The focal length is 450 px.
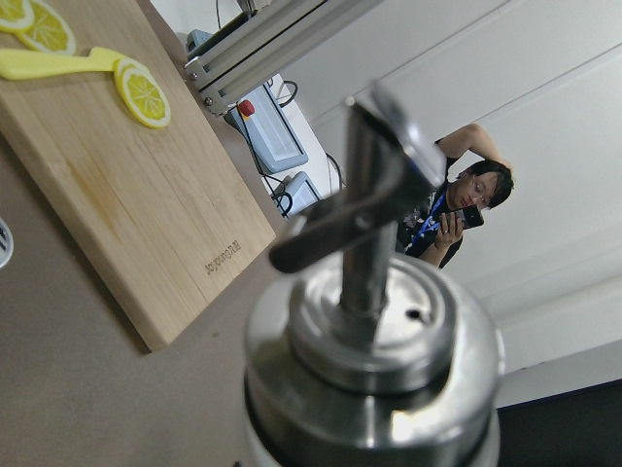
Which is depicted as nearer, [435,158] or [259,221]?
[435,158]

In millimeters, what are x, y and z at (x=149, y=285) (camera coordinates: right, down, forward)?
(-120, 39, 330)

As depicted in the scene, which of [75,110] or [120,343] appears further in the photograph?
[75,110]

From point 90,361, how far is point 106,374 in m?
0.013

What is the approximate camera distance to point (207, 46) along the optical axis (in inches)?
24.36

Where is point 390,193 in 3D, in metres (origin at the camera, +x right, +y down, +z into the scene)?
(0.023, -0.011, 0.131)

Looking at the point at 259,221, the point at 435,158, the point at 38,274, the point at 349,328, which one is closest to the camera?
the point at 435,158

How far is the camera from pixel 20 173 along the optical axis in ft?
0.972

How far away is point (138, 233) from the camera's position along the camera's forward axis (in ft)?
1.123

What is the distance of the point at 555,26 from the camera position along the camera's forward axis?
2064 mm

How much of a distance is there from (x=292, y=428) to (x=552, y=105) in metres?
2.441

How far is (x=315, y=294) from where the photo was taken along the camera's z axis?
0.168 metres

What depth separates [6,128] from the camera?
11.50 inches

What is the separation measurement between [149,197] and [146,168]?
2.9 centimetres

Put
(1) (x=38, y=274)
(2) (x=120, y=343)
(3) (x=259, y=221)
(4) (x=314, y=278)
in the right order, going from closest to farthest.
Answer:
(4) (x=314, y=278)
(1) (x=38, y=274)
(2) (x=120, y=343)
(3) (x=259, y=221)

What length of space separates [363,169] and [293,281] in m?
0.064

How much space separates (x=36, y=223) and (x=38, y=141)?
55mm

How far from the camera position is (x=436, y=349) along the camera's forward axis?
0.496 feet

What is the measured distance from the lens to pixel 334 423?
14.2cm

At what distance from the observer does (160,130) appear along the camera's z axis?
422 millimetres

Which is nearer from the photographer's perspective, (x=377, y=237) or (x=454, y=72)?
(x=377, y=237)

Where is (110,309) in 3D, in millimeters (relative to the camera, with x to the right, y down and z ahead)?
(-140, 54, 312)

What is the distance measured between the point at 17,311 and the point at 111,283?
6.4 centimetres
